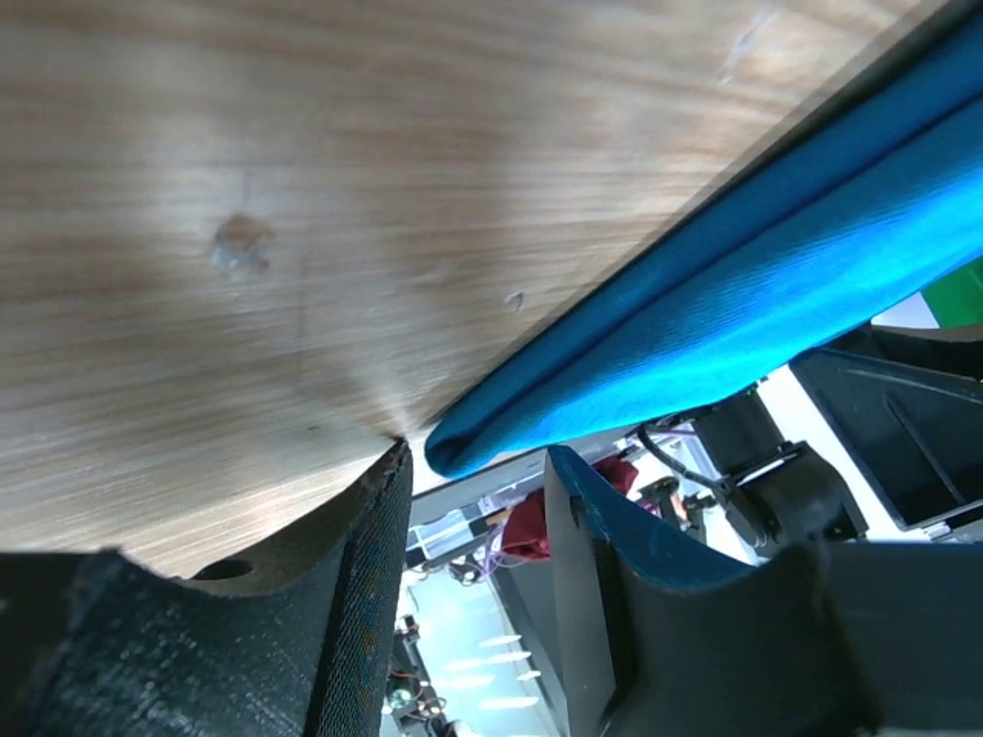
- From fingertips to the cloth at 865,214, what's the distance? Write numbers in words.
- Ten centimetres.
